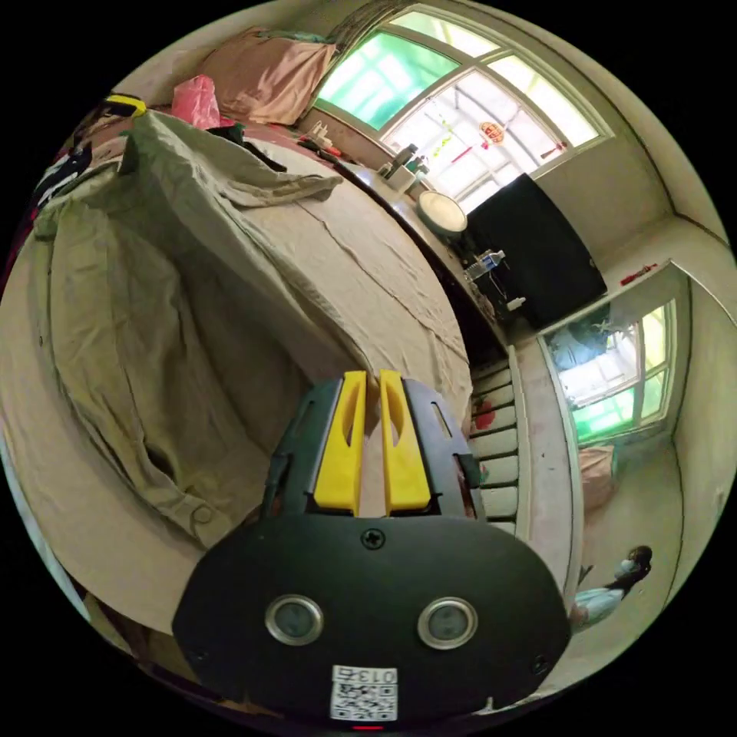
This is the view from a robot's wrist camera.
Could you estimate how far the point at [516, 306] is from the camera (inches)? 38.2
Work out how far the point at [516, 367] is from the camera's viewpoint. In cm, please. 88.1
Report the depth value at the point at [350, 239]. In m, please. 0.470
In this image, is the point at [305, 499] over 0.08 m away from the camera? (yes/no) no
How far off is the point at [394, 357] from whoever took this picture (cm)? 41.1
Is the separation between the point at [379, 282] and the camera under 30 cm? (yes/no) no
